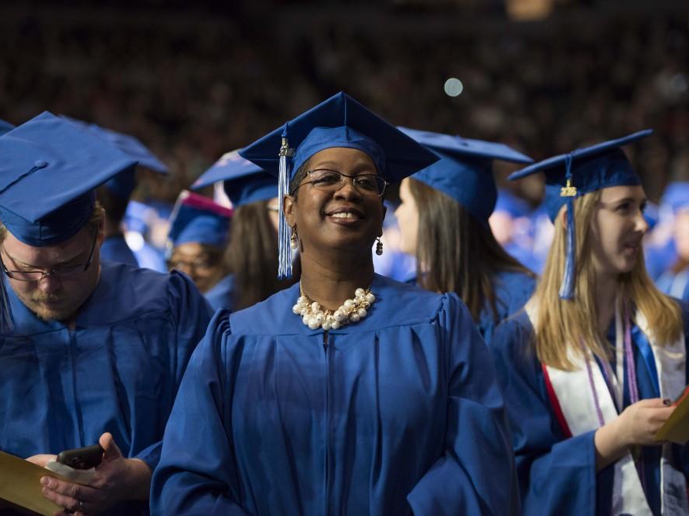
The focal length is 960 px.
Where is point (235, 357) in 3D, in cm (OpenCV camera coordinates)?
(-25, 23, 222)

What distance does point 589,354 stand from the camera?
2.87 m

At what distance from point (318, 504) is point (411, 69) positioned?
1254cm

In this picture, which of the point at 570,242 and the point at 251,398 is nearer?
the point at 251,398

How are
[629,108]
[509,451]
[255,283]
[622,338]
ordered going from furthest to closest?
1. [629,108]
2. [255,283]
3. [622,338]
4. [509,451]

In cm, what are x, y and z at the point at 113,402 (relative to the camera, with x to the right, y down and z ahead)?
(-61, 39, 255)

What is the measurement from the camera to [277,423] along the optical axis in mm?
2148

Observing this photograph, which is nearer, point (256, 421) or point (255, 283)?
point (256, 421)

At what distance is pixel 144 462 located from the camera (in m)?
2.47

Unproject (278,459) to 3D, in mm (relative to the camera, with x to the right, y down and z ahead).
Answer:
(-146, 449, 2134)

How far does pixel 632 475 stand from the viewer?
276 centimetres

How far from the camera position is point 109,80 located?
12716 millimetres

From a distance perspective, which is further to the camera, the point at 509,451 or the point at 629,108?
the point at 629,108

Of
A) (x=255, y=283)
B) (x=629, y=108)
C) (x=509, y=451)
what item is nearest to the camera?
(x=509, y=451)

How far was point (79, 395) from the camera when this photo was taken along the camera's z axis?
2560 millimetres

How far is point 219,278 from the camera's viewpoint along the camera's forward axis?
390 centimetres

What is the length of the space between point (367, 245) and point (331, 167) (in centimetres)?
20

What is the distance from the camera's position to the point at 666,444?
2791mm

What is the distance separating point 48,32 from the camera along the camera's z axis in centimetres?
1308

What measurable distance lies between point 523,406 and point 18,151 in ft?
5.27

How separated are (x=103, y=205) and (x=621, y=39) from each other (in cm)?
1179

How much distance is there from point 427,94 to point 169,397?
11.5 metres

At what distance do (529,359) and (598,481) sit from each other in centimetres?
40
